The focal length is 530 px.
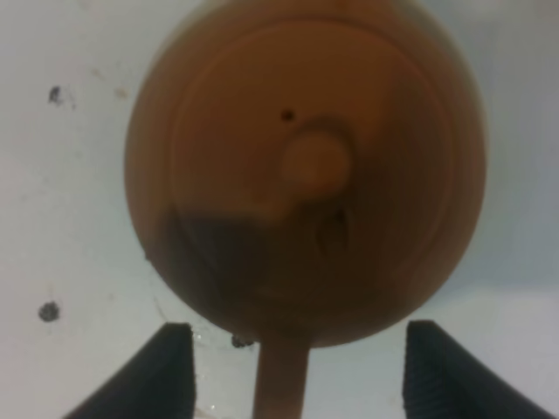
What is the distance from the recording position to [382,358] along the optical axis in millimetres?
181

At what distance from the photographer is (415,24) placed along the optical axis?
0.539 feet

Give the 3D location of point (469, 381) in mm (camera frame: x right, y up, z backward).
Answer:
(31, -28, -89)

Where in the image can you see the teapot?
[306,166]

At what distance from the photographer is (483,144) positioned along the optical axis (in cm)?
17.1

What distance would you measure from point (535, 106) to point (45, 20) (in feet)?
0.513

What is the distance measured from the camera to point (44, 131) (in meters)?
0.171

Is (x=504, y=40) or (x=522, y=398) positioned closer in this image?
(x=522, y=398)

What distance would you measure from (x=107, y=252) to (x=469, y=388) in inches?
4.92

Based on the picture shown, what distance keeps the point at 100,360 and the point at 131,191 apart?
0.060 metres

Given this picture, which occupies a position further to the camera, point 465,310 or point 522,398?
point 465,310

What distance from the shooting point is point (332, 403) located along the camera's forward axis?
0.183 m

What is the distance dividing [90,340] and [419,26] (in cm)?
14.6

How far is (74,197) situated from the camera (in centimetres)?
17.3

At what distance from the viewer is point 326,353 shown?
18.1cm

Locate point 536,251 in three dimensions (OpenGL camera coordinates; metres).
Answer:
(0.084, -0.014, -0.177)

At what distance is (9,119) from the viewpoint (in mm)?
170

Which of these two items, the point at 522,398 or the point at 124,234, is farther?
the point at 124,234
